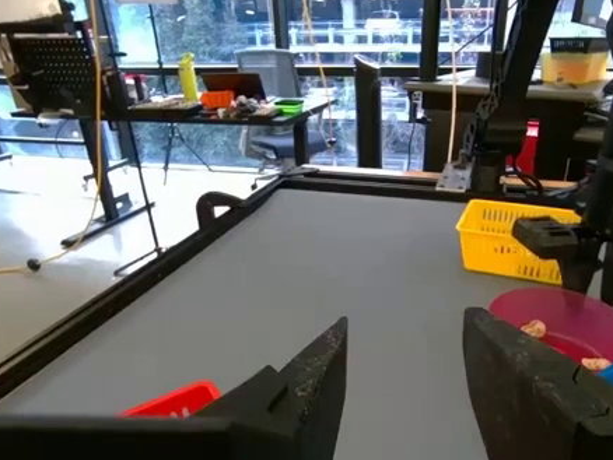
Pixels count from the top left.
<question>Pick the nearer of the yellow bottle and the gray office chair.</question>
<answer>The yellow bottle.</answer>
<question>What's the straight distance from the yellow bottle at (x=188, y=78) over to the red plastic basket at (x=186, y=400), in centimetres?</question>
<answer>254.0 centimetres.</answer>
